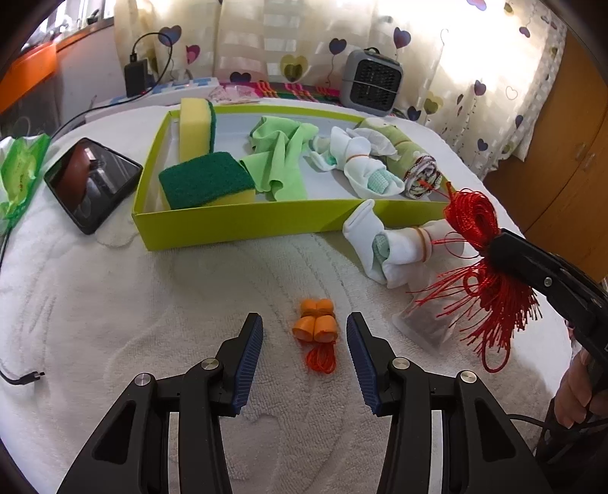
**Question:** For this image, determine the depth of the point at <207, 136>.
[a] 28.7 cm [b] 14.8 cm
**Answer:** b

**Question:** Judging by depth only, is the point at <224, 388> nearer to the viewer than the point at <312, 437>?
[a] No [b] Yes
**Answer:** b

**Question:** From the camera's point of view, which is nearer: the point at <300, 89> or the point at <355, 219>?
[a] the point at <355, 219> [b] the point at <300, 89>
**Answer:** a

